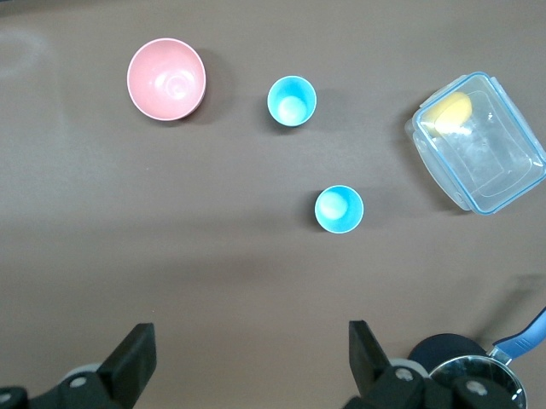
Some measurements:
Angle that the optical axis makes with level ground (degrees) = 84
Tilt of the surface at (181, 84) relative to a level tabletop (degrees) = 1
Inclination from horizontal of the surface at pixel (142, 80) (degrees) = 50
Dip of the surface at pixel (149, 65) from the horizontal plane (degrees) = 49
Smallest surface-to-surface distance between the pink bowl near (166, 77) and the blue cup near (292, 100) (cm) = 11
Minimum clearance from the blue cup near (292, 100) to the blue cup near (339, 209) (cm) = 12
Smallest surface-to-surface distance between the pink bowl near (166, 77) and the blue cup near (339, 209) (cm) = 27
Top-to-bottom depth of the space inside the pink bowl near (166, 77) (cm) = 4
